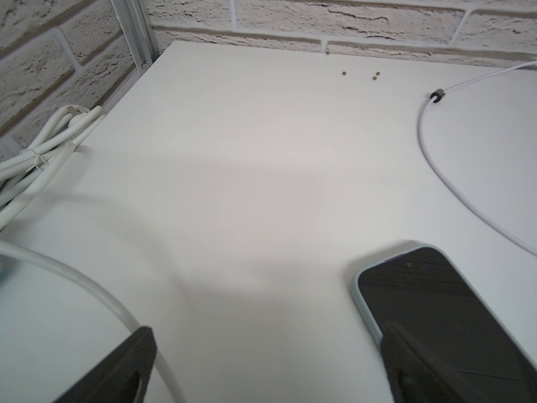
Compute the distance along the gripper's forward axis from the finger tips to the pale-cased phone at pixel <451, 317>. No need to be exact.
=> 4 centimetres
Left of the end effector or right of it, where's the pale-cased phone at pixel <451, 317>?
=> Right
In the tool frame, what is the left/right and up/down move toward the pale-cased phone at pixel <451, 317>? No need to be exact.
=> Right by 11 centimetres; down by 4 centimetres
